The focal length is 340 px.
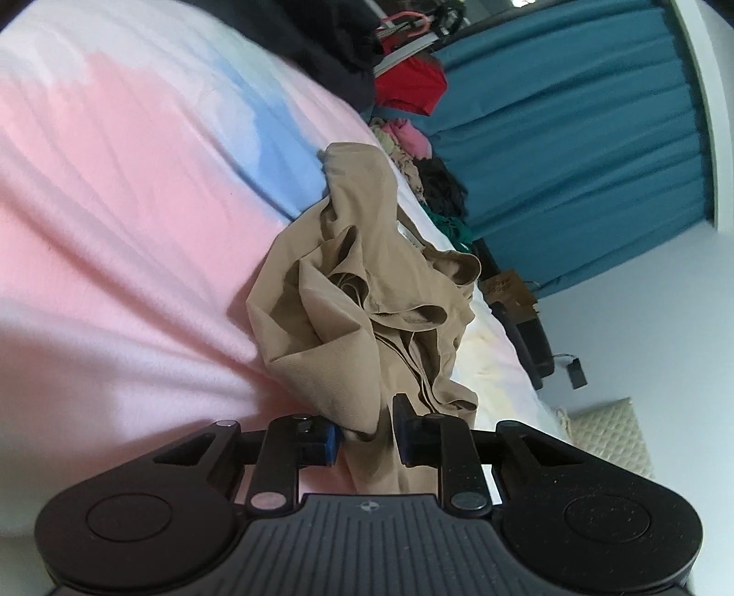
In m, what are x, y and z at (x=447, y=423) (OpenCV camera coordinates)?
(0.023, 0.032, 0.099)

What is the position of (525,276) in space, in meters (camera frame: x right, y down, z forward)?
(0.996, -0.280, 2.015)

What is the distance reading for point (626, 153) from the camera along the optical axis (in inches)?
51.91

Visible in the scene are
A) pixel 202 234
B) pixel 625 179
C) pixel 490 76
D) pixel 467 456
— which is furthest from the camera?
pixel 625 179

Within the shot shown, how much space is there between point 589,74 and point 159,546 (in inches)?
76.89

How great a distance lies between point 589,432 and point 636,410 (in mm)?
316

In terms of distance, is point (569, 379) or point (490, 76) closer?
point (490, 76)

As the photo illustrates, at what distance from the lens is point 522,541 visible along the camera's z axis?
0.046 m

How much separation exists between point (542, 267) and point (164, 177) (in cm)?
218.1

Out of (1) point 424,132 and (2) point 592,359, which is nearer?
(1) point 424,132

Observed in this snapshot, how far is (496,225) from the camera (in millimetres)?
1741

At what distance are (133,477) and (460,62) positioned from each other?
164.5 centimetres

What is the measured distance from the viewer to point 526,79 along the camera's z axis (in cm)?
115.3

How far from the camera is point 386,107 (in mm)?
1113

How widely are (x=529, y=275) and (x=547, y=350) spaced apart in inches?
20.66

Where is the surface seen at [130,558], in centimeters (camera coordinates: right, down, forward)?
(-4.0, 4.0, 3.5)

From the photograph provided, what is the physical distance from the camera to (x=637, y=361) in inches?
56.41

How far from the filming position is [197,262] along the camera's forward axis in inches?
6.31

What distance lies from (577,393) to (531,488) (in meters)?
1.930

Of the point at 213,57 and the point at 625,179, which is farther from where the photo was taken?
the point at 625,179

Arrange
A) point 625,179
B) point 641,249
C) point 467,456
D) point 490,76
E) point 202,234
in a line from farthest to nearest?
point 641,249 → point 625,179 → point 490,76 → point 202,234 → point 467,456

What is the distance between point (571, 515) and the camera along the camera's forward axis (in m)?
0.049

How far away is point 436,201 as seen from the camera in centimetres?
135.5
